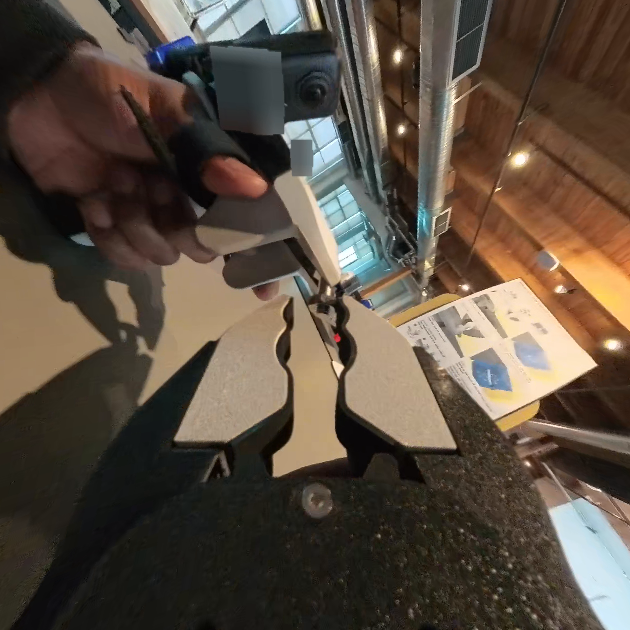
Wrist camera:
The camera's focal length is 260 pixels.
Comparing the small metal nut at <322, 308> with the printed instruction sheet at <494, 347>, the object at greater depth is the printed instruction sheet.
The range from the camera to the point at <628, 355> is 309.0cm.
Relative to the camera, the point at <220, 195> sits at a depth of 12.4cm.
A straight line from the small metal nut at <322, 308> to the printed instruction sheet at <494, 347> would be 68.6cm long.
